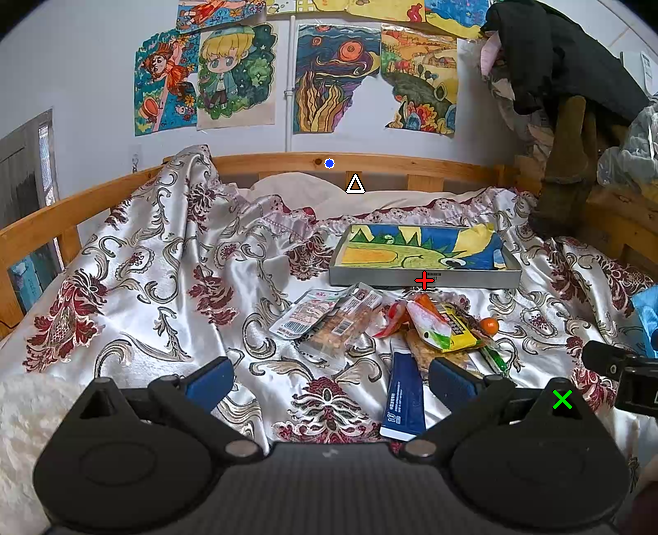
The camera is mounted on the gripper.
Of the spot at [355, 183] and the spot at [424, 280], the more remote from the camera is the spot at [355, 183].
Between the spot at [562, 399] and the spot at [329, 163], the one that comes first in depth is the spot at [562, 399].
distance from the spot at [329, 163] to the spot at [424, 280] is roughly 51.2 centimetres
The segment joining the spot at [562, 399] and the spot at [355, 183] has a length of 86.8 centimetres.
